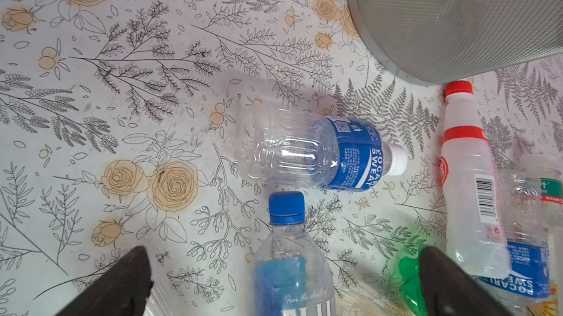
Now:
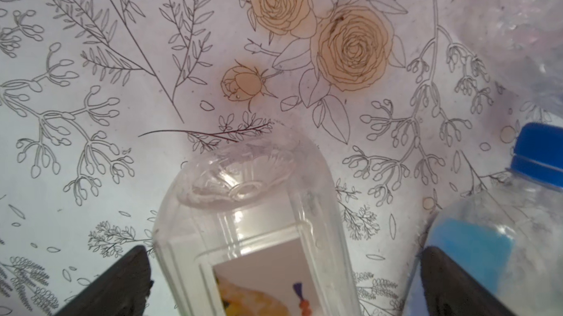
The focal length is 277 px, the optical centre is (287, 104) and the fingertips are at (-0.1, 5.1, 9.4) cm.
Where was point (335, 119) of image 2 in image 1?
[175, 230]
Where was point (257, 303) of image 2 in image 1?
out of view
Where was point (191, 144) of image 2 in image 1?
[76, 287]
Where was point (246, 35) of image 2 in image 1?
[103, 203]
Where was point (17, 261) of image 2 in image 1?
out of view
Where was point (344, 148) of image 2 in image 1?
[186, 246]
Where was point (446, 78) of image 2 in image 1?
[234, 181]
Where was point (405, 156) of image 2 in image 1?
[225, 234]
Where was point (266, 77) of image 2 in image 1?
[122, 222]
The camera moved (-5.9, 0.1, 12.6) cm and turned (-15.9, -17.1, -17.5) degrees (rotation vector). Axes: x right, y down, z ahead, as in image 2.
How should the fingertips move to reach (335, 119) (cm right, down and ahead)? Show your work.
In image 1: (175, 230)
Lens distortion: small
Corrected for the turn = (175, 230) rotated by (15.9, 17.1, 17.5) degrees = (250, 119)
Parallax in x = 250 - 335 = -85 px
Pixels from centre = 250 - 287 = -37 px
Depth = (focal length × move right - pixels from centre × move ahead) / parallax = (277 × (-5.9) - (-37) × 12.6) / (-85) = (-1634.3 - (-466.2)) / (-85) = -1168.1 / (-85) = 13.7 cm
Right of the camera = (x - centre x) × depth / focal length = (335 - 287) × 13.7 / 277 = 2.4 cm
Down from the camera = (y - centre y) × depth / focal length = (119 - 104) × 13.7 / 277 = 0.7 cm
From the fingertips = (right, down, depth) - fingertips = (2.4, 0.7, 13.7) - (-0.1, 5.1, 9.4) = (2.5, -4.4, 4.3) cm
Between the fingers? no
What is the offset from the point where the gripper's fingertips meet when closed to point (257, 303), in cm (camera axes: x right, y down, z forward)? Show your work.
In image 1: out of view, so can't triangulate
Depth ≈ 8.1 cm
Right of the camera ≈ -0.9 cm
Down from the camera ≈ 5.4 cm
From the fingertips = (right, down, depth) - fingertips = (-0.9, 5.4, 8.1) - (-0.1, 5.1, 9.4) = (-0.8, 0.3, -1.3) cm
Between the fingers? yes
